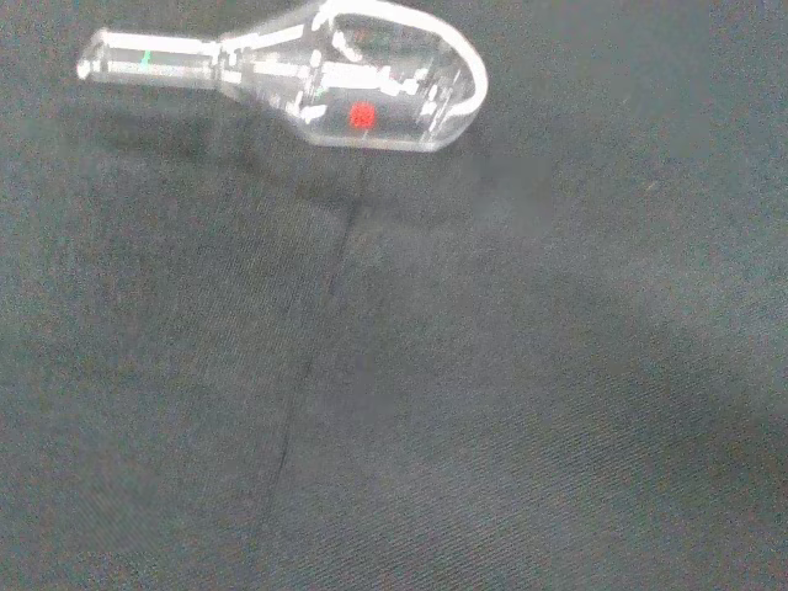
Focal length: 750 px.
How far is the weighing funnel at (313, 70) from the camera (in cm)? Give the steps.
Actual size ≈ 11.4 cm
Edges: (78, 55), (487, 82)
Size in pixels = √((487 − 78)² + (82 − 55)²) = 410 px
Depth = focal length × actual size ÷ size in pixels = 750 × 11.4 ÷ 410 = 20.9 cm
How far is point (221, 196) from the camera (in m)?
0.198
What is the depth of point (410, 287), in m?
0.194
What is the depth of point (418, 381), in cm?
18.1
